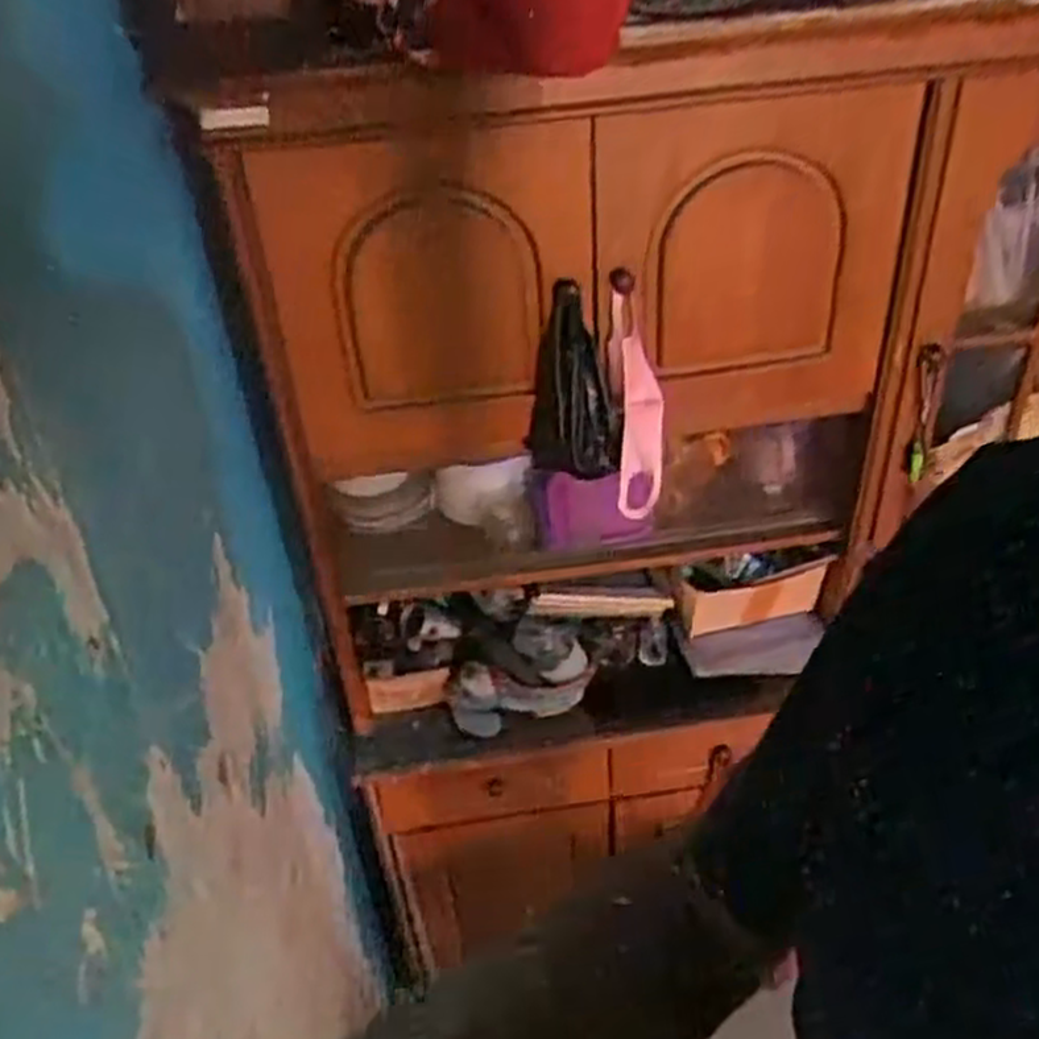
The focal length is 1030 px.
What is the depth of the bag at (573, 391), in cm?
125.4
